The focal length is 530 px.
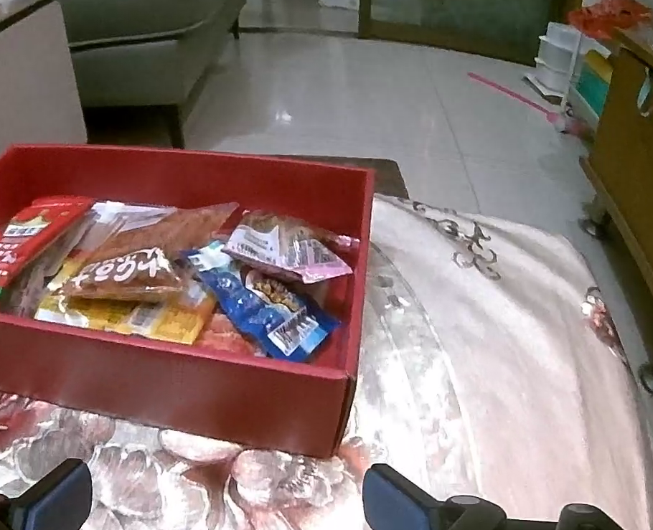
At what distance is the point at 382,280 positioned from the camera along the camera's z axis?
0.388 metres

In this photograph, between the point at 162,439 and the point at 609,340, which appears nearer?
the point at 162,439

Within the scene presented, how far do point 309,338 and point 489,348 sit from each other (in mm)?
125

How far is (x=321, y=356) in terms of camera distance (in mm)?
320

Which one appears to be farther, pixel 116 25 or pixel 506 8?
pixel 506 8

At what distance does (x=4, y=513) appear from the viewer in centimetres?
8.1

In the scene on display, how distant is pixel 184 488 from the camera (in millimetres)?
250

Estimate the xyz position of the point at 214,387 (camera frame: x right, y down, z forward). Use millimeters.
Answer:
(-52, 57, 243)

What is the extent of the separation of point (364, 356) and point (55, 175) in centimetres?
28.0

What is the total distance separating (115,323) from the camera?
0.947 ft

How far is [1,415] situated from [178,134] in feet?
2.821

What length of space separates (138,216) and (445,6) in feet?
5.769

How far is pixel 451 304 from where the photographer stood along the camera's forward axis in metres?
0.376

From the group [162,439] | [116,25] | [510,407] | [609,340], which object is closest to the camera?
[162,439]

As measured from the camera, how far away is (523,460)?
283 mm

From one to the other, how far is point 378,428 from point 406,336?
75mm

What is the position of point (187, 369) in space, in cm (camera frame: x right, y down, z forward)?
(-6.3, 4.7, 23.6)

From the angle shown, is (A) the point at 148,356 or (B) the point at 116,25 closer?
(A) the point at 148,356

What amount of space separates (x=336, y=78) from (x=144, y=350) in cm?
136.3

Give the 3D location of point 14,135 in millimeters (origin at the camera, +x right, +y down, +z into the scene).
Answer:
(-412, -194, 632)

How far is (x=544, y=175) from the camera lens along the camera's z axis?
44.83 inches

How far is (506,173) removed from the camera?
1.125 meters

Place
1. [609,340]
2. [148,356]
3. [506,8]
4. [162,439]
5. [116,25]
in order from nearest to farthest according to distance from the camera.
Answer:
[148,356] < [162,439] < [609,340] < [116,25] < [506,8]
